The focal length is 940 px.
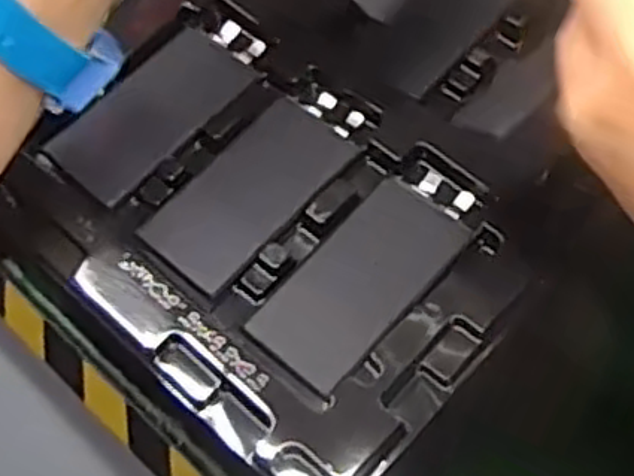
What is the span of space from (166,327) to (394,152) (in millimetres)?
111

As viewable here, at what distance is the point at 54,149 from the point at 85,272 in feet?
0.210

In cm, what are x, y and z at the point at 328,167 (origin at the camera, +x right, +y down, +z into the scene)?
(0.5, -2.7, 37.5)

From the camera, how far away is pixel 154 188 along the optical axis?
1.240 feet

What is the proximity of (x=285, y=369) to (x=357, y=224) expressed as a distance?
0.062 metres

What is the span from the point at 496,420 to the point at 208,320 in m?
0.156

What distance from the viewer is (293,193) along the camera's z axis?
371 mm

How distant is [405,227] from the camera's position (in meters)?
0.358

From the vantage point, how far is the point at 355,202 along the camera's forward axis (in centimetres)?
36.6

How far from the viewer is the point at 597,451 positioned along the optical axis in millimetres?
418

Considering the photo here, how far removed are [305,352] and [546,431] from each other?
146 millimetres

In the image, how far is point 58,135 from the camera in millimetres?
397

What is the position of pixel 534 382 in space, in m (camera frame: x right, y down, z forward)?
(0.101, 0.067, 0.429)

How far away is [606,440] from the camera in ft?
1.366

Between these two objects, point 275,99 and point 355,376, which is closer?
point 355,376

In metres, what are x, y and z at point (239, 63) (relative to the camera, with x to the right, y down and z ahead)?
(-0.032, -0.074, 0.407)

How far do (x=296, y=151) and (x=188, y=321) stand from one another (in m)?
0.082

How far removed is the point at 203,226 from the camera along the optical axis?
369mm

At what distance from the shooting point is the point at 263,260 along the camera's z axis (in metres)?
0.358
